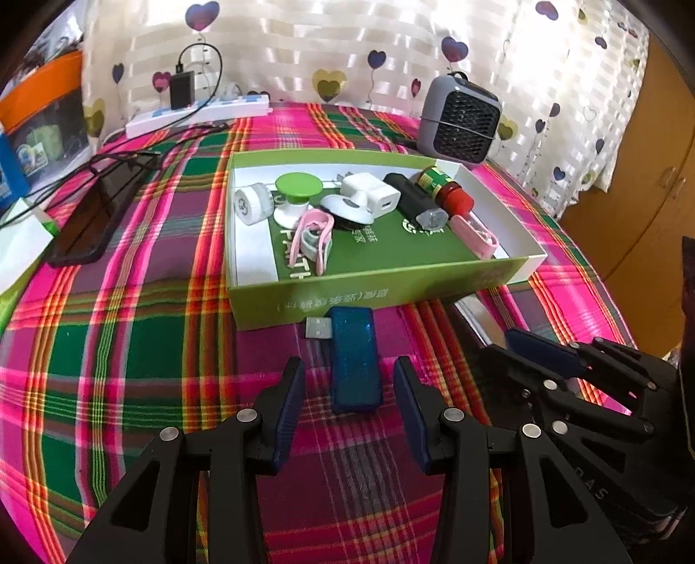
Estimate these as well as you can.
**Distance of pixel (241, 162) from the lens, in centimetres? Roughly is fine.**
19 centimetres

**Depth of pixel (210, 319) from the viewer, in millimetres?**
131 millimetres

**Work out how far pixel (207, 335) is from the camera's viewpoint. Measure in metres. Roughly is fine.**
0.13 metres

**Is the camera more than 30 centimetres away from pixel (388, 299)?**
nope

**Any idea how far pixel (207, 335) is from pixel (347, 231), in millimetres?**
119 millimetres

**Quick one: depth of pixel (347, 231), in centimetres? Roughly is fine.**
19 centimetres

